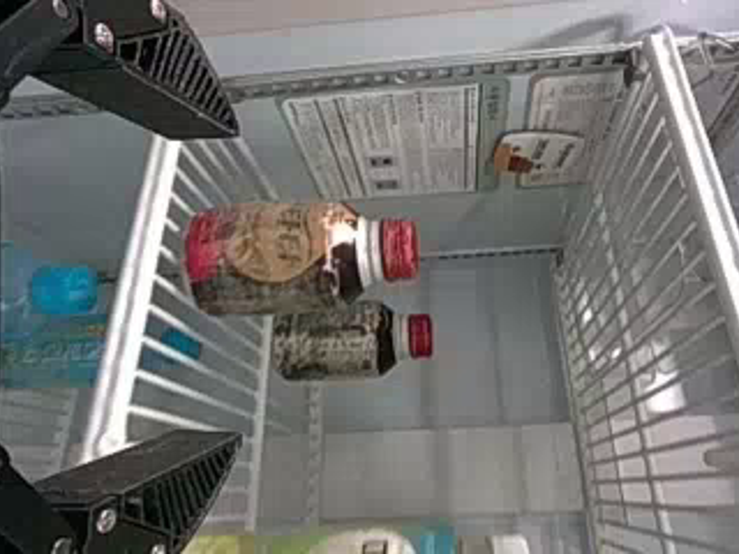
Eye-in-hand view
Input: How far from the camera would you say the spot at (35, 169) is (cm)? Digits only.
Output: 43.8
Input: Camera-to-spot at (458, 361) range (cm)? Digits only.
Output: 55.7
Input: For this image, determine the depth of the spot at (151, 250). Give it in cm. Digits only.
Output: 26.5
Input: From the viewpoint of this shot, is the spot at (393, 474) under 40 centimeters away? Reply YES or NO.
Output: NO
Input: How far back from the lens is the spot at (530, 485) (cm)? Digits only.
Output: 48.3
